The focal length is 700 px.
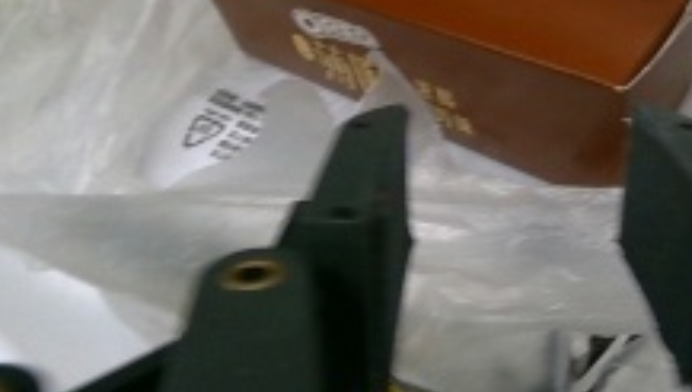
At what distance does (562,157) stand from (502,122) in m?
0.02

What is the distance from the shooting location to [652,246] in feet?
0.29

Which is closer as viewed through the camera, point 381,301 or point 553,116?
point 381,301

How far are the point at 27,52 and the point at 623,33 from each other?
202mm

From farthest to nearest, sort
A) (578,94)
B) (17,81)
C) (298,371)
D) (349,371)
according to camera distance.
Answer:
(17,81) → (578,94) → (349,371) → (298,371)

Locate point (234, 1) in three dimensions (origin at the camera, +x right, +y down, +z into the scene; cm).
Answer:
(-4.2, -7.5, 27.2)

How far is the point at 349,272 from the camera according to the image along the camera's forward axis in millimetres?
79

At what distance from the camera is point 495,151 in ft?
0.72

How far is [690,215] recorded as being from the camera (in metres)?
0.08

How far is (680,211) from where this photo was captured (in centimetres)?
7.9

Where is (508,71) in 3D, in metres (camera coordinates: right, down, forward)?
(0.045, -0.034, 0.184)

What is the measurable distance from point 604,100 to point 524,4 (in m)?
0.04

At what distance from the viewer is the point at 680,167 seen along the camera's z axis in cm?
8.0

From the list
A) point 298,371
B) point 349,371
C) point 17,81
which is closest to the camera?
point 298,371

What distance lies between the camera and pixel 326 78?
26.3 cm

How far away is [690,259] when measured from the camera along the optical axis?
7.6 centimetres

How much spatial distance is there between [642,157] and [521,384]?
6.4 centimetres

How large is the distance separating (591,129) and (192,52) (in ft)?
0.58

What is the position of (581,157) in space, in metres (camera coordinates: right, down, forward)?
(0.067, -0.011, 0.189)

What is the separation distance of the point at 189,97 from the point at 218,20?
3.4cm

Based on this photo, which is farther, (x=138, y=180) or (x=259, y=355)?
(x=138, y=180)

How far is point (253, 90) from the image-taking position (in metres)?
0.29
